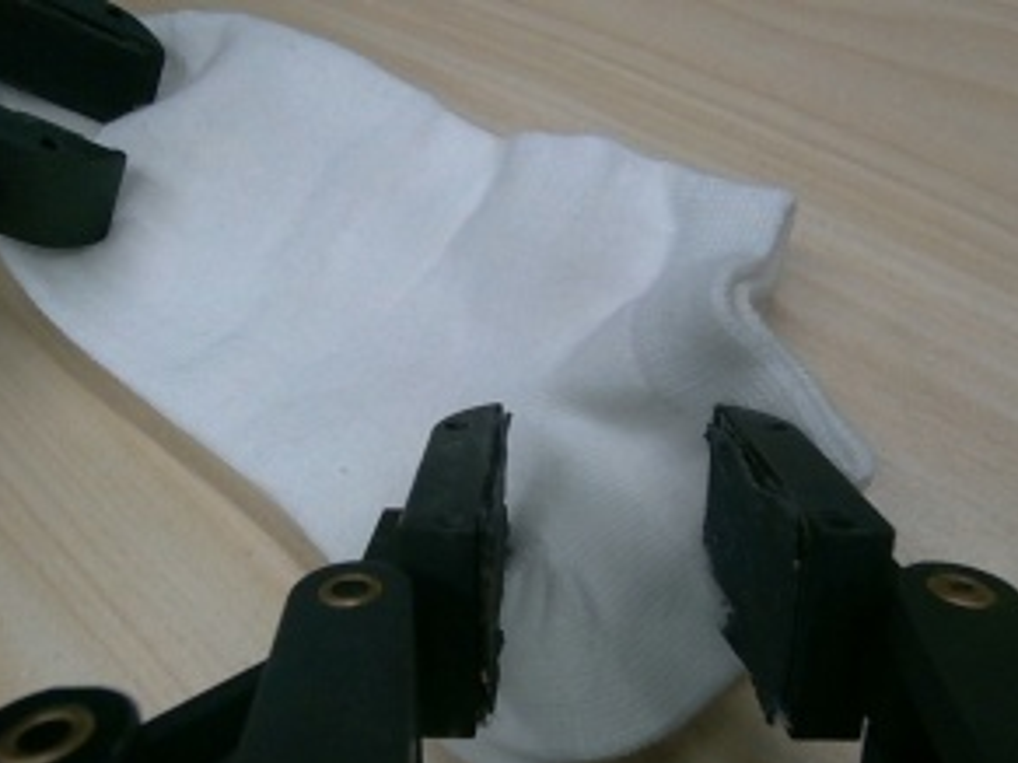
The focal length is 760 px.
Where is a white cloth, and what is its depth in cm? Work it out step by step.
Pixel: (369, 271)
Opposite edges: (282, 501), (645, 157)
Size in the image = √((645 - 282)² + (501 - 157)²) = 500 px
Physical size ≈ 8.1 cm
Depth = focal length · physical size / size in the image = 760 · 8.1 / 500 = 12.3 cm
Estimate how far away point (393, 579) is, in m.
0.067
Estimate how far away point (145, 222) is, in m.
0.152
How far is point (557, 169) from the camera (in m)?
0.133
